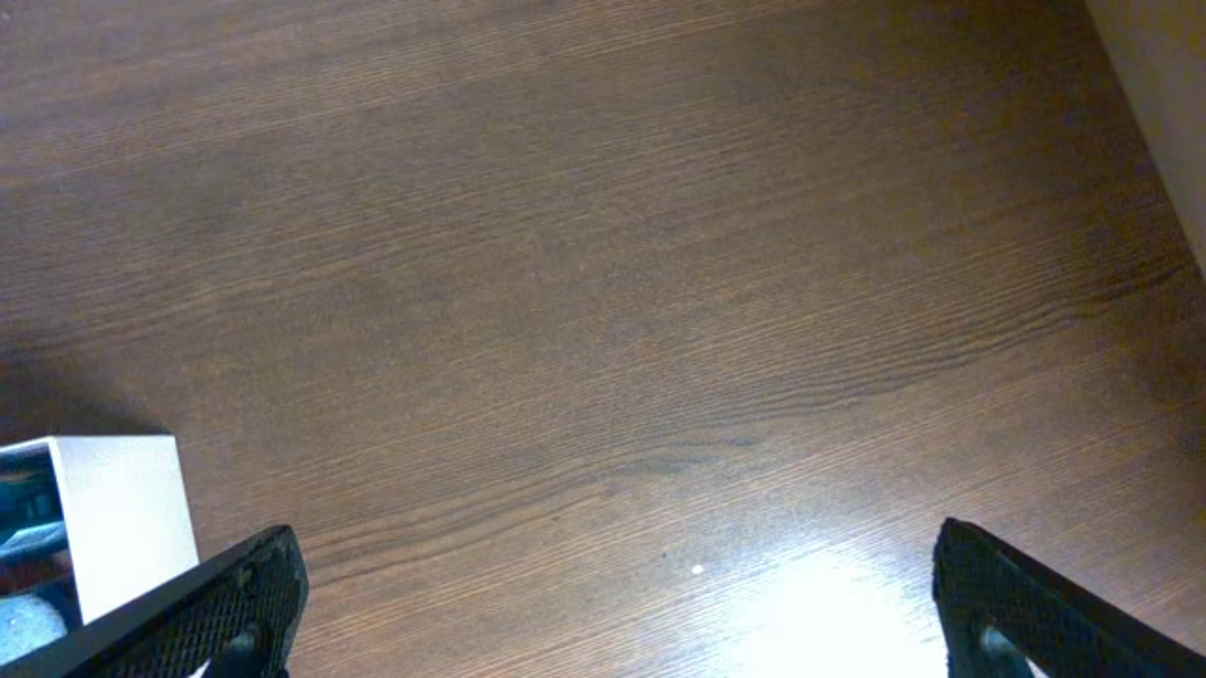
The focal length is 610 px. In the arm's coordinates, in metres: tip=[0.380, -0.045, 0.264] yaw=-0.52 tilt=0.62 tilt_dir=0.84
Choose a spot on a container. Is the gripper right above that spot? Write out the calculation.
Container: at (114, 509)
Going straight down, the gripper lands at: (532, 474)
Offset right in the image ≈ -0.190 m
Offset up in the image ≈ -0.013 m
Image right, in the arm's axes = (cos(yaw), sin(yaw)) = (cos(-0.52), sin(-0.52)) = (0.868, -0.497)
Image up, in the arm's axes = (-sin(yaw), cos(yaw)) = (0.497, 0.868)
Move = offset right × image right + offset up × image up = -0.190 × (0.868, -0.497) + (-0.013) × (0.497, 0.868) = (-0.171, 0.083) m
Goal = tip + move = (0.380, -0.045) + (-0.171, 0.083) = (0.209, 0.038) m
Length of the move = √((-0.171)² + 0.083²) = 0.190 m
Lined up (within 0.02 m)? 0.190 ≥ 0.02, so no
